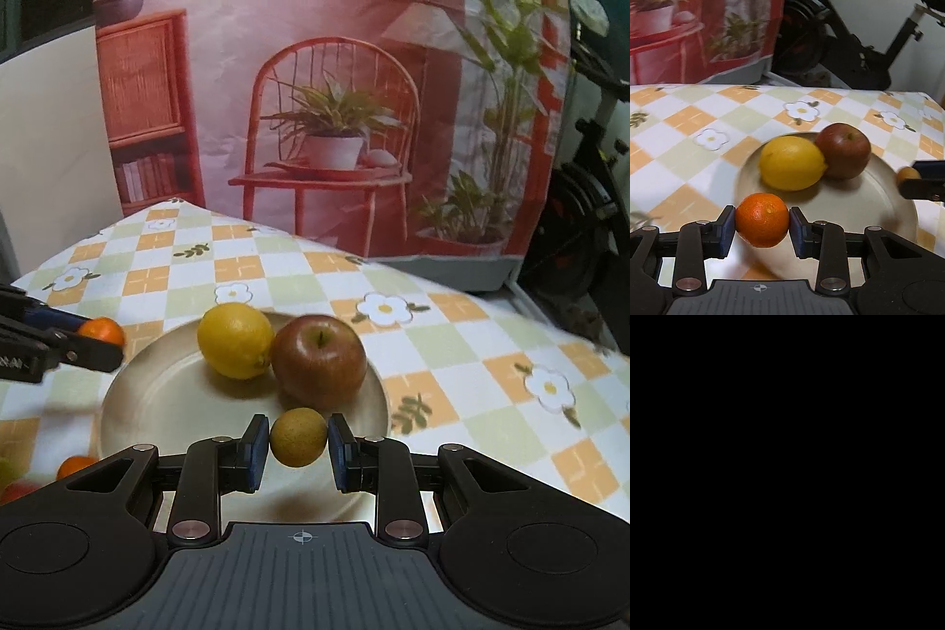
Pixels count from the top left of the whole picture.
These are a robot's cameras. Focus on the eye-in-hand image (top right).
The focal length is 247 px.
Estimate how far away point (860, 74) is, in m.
1.170
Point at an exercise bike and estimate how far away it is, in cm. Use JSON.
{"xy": [858, 40], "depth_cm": 94.0}
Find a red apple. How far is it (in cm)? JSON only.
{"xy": [845, 150], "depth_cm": 24.3}
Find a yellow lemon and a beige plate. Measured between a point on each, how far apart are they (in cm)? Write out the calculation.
Yellow lemon: at (792, 162), depth ≈ 22.9 cm
Beige plate: at (894, 204), depth ≈ 24.9 cm
Gap across the image ≈ 13.4 cm
Depth gap = 24.9 - 22.9 = 2.0 cm
Distance = √(gap across the image² + depth gap²) = √(13.4² + 2.0²) = 13.5 cm
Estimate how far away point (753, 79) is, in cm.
126.9
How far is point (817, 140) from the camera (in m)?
0.260
